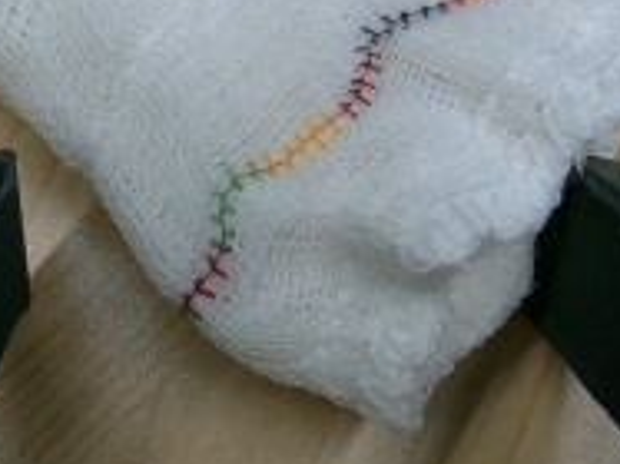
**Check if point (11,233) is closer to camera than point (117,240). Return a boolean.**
true

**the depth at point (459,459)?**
9.8cm

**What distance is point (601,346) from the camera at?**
8.3cm

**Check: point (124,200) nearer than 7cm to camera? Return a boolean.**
false

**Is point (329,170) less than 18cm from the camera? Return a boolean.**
true

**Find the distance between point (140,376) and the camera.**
9.7cm

